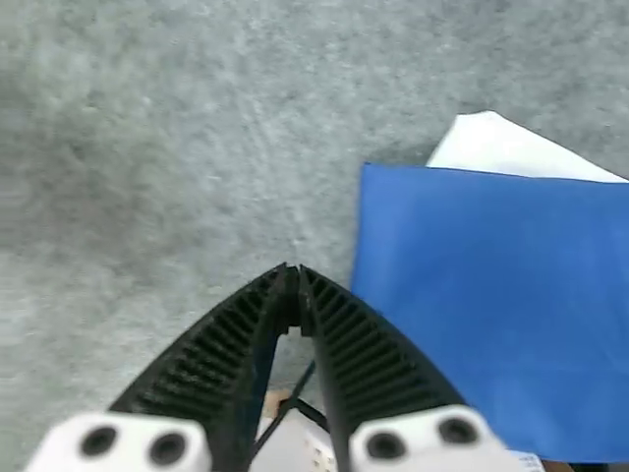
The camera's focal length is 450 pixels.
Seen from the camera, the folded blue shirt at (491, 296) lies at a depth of 25 cm.
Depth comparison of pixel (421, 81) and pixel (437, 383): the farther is pixel (421, 81).
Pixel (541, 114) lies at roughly 25 cm from the camera.
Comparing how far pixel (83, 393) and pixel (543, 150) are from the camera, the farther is pixel (83, 393).
